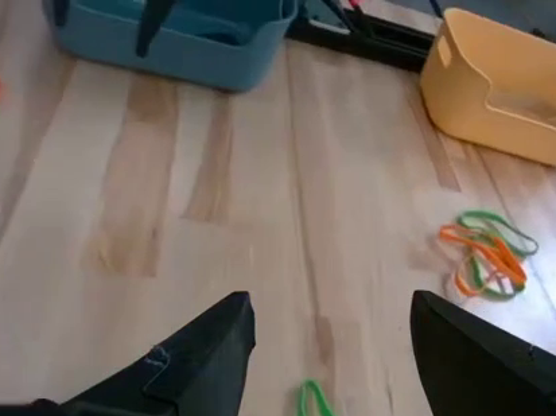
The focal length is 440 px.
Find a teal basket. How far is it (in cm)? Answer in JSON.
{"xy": [212, 47], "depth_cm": 35.1}
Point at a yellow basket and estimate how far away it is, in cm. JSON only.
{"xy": [520, 98], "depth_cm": 54.3}
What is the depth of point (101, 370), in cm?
22.3
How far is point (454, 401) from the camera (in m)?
0.085
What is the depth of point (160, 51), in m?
0.355
